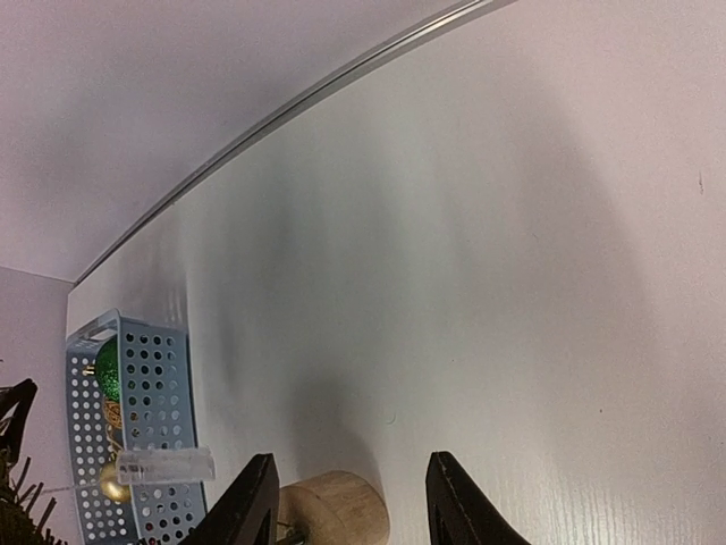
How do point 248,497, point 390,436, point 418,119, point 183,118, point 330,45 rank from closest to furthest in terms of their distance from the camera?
point 248,497
point 390,436
point 418,119
point 330,45
point 183,118

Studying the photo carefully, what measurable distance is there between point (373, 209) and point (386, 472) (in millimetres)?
186

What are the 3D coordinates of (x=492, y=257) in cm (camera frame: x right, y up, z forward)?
(8.4, 1.0, 22.9)

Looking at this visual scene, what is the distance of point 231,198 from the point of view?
15.27 inches

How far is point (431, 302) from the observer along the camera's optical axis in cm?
24.6

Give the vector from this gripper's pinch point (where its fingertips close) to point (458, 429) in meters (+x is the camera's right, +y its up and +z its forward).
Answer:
(0.064, -0.043, 0.125)

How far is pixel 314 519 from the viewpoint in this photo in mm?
205

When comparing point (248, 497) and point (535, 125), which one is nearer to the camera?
point (248, 497)

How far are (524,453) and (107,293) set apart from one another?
2.022 ft

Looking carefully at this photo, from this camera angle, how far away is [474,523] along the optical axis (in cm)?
6.0

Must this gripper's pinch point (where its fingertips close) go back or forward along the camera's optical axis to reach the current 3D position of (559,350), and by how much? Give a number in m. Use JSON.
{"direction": "forward", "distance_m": 0.102}

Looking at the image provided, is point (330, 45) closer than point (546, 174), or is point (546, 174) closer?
point (546, 174)

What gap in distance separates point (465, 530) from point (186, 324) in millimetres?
389

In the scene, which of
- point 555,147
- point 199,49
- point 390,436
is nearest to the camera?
point 555,147

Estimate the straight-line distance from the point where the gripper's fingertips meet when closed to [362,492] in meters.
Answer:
0.165

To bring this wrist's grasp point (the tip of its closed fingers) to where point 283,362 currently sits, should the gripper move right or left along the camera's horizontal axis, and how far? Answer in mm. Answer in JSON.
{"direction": "left", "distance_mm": 57}

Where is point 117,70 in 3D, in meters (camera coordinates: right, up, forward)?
(-0.233, 0.198, 0.298)

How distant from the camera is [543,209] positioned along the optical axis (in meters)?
0.215

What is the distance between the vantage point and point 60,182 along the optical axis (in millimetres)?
423

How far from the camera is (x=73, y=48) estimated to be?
256mm

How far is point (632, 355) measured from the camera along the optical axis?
0.171 meters

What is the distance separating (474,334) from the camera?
0.739 feet

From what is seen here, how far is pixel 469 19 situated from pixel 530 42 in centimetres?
6.6

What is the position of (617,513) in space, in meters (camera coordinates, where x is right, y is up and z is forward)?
(0.145, -0.133, 0.153)

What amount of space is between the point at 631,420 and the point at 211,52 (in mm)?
433

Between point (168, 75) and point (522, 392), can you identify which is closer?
point (522, 392)

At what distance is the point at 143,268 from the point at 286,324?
11.53 inches
